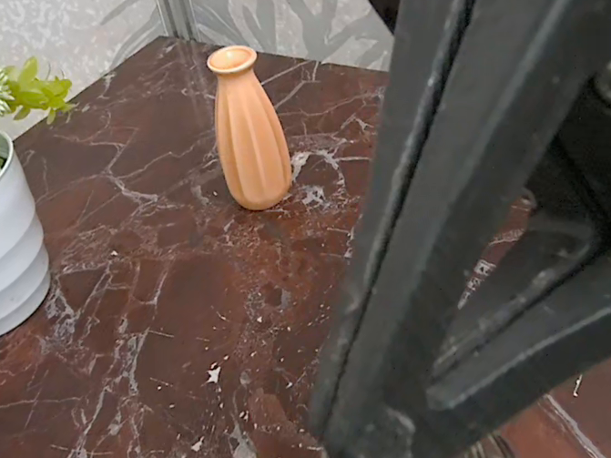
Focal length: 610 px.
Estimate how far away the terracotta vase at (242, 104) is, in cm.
48.0
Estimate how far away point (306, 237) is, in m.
0.514
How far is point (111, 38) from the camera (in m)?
0.801
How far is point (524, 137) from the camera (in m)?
0.081
